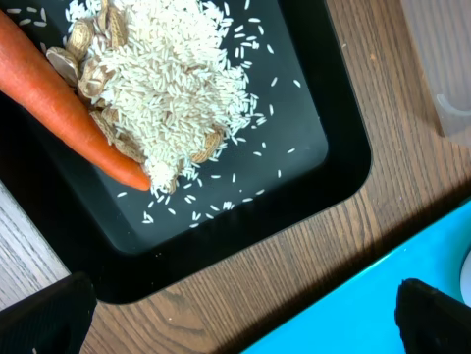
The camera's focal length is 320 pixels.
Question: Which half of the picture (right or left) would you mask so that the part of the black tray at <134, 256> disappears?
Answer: Left.

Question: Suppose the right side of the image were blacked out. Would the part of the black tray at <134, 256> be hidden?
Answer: No.

